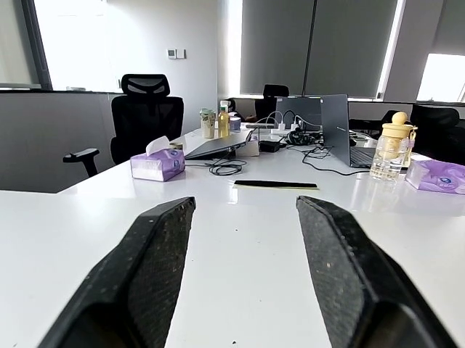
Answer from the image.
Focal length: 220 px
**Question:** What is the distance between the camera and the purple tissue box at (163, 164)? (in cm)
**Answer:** 58.1 cm

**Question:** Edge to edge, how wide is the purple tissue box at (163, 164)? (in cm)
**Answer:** 8.1 cm

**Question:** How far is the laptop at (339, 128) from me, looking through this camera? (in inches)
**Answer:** 30.7 in

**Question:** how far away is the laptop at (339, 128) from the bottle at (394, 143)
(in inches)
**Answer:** 8.4 in

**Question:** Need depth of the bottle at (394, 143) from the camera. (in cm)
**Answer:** 59.8 cm

